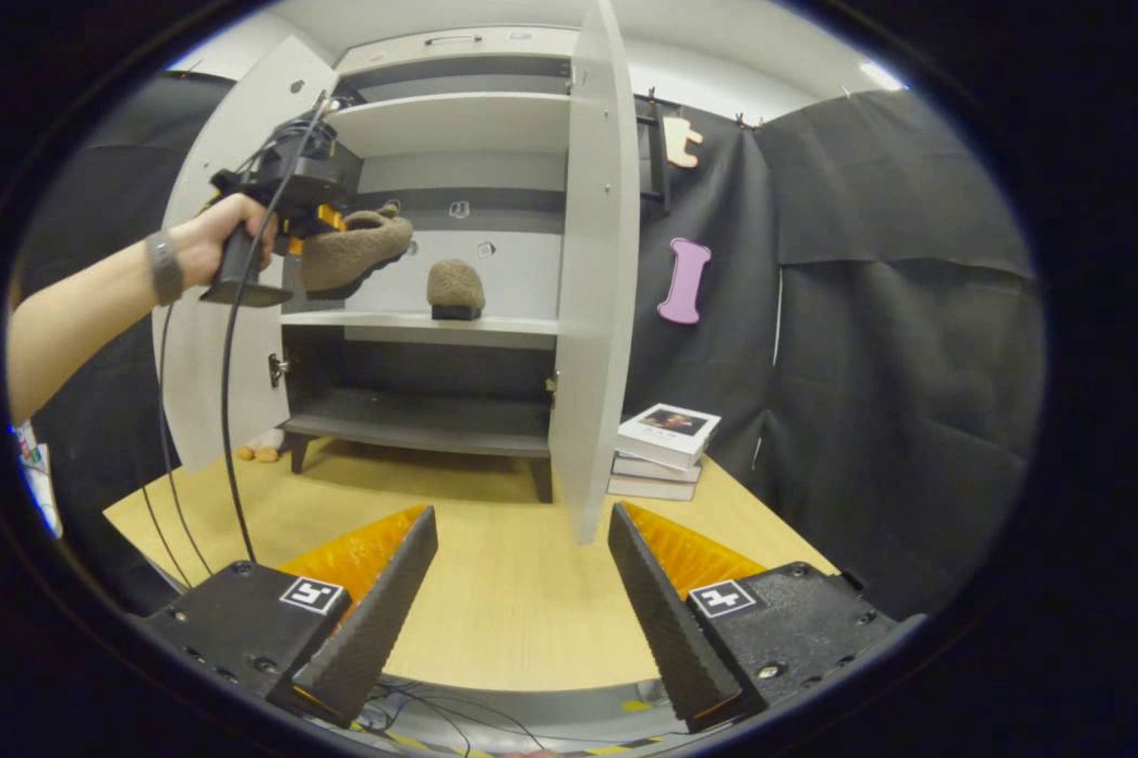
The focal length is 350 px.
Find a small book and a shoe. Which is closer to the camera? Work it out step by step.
Small book: pixel (625, 487), depth ≈ 60.5 cm
Shoe: pixel (456, 296), depth ≈ 42.3 cm
Depths: 42.3 < 60.5
Closer: shoe
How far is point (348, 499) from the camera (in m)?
0.489
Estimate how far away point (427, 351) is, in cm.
75.5
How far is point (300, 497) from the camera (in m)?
0.468
